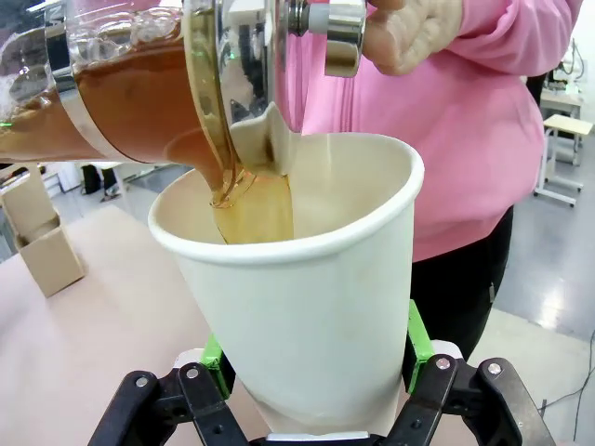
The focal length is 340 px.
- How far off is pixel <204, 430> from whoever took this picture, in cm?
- about 7.3 centimeters
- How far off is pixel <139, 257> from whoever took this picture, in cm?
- about 49.0 centimeters
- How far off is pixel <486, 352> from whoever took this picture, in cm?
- about 116.9 centimeters
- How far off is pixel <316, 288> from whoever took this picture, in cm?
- about 7.0 centimeters
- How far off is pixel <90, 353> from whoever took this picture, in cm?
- about 31.1 centimeters
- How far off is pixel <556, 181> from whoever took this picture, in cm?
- about 237.1 centimeters
